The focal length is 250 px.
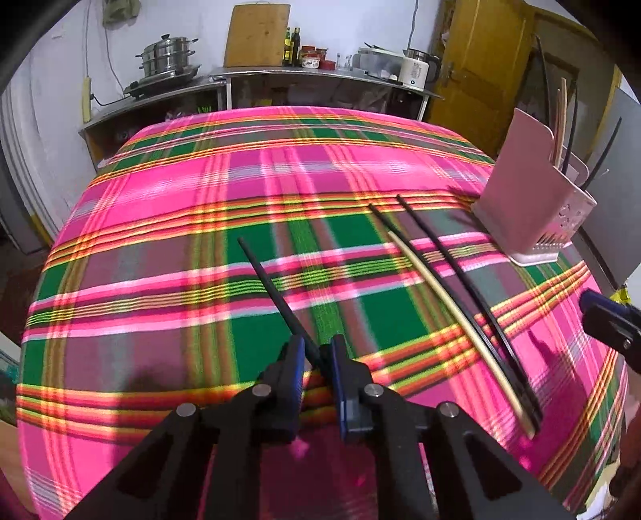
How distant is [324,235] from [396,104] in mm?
1625

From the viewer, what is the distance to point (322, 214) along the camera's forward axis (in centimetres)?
19.4

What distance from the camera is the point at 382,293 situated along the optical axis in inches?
6.12

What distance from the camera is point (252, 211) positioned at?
0.617ft

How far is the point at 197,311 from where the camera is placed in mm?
133

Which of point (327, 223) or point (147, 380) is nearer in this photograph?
point (147, 380)

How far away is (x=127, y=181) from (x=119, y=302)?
17.8 centimetres

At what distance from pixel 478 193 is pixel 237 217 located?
308 millimetres

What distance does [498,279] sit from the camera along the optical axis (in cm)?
17.6

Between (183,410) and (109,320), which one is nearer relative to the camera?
(183,410)

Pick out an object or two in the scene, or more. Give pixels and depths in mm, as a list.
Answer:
- plaid tablecloth (200,240): 164 mm
- black chopstick (273,288): 148 mm

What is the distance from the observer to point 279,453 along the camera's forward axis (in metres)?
0.10

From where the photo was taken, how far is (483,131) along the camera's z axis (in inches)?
50.37

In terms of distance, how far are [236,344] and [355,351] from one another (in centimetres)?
6.5

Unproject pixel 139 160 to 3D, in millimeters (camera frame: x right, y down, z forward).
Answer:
(-241, -161, 238)

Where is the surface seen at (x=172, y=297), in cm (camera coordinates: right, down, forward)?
(-9.1, 1.1, 13.5)

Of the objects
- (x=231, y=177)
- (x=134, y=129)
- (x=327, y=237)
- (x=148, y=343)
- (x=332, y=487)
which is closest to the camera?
(x=332, y=487)

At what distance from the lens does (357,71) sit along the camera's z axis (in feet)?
3.49
